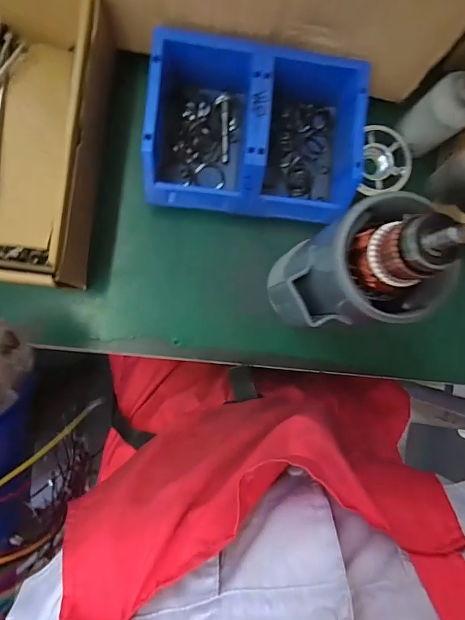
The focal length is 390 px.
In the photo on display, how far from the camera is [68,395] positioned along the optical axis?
90.6 cm

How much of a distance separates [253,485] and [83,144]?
1.031ft

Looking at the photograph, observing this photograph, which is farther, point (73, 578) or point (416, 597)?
point (73, 578)

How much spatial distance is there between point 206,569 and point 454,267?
223 mm

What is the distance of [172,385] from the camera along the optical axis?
0.514 m

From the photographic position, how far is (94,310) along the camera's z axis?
1.392 feet

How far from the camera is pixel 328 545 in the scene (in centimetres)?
20.2

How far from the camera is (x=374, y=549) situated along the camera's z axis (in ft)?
0.685

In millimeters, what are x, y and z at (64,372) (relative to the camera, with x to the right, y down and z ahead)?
(-386, 144, 898)

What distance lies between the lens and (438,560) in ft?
0.638

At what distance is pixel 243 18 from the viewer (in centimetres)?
37.2

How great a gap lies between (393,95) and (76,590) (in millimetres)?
515

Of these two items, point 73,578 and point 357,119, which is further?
point 357,119

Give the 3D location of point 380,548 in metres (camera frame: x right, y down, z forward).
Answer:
(0.079, 0.127, 0.208)

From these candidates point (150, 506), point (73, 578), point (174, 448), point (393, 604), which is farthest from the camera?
point (174, 448)

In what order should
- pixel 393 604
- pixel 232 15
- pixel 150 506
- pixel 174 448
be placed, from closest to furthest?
1. pixel 393 604
2. pixel 150 506
3. pixel 174 448
4. pixel 232 15

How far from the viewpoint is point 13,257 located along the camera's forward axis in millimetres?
372

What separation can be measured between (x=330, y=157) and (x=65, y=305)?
1.115ft

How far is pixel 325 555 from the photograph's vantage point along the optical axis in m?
0.198

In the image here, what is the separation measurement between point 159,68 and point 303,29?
0.144m

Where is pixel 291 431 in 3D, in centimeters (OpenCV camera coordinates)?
(4.3, 8.8, 28.4)

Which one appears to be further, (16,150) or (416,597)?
(16,150)

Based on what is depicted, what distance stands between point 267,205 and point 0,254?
0.262 m
